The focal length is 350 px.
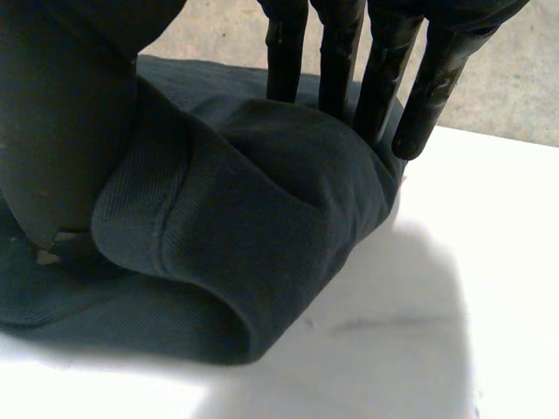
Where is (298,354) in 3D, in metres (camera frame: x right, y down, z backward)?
(0.006, 0.044, -0.102)

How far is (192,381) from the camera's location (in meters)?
0.092

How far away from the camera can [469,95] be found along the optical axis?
511 millimetres

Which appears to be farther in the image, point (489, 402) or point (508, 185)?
point (508, 185)

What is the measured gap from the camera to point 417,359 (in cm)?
10.4

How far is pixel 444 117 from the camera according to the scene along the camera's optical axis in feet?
1.754

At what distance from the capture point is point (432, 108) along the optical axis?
12.7cm

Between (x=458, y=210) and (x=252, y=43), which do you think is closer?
(x=458, y=210)

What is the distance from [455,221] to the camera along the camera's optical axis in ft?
0.647

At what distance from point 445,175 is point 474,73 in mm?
316

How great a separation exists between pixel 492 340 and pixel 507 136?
0.499 meters

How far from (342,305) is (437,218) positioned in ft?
0.346

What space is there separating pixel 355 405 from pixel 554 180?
0.322 m

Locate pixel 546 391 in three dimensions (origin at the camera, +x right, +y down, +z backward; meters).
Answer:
(0.077, 0.053, -0.098)

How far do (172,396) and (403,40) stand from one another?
0.133 metres

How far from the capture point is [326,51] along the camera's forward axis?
141 mm

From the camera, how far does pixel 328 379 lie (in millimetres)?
95

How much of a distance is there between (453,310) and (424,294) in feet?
0.037

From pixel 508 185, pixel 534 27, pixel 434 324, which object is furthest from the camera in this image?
pixel 534 27

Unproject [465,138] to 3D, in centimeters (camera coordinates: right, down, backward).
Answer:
(24.9, -9.0, -44.9)

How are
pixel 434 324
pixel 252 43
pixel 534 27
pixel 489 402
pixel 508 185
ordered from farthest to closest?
pixel 252 43 > pixel 534 27 > pixel 508 185 > pixel 434 324 > pixel 489 402

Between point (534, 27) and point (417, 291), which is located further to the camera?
point (534, 27)

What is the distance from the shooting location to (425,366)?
10.2cm
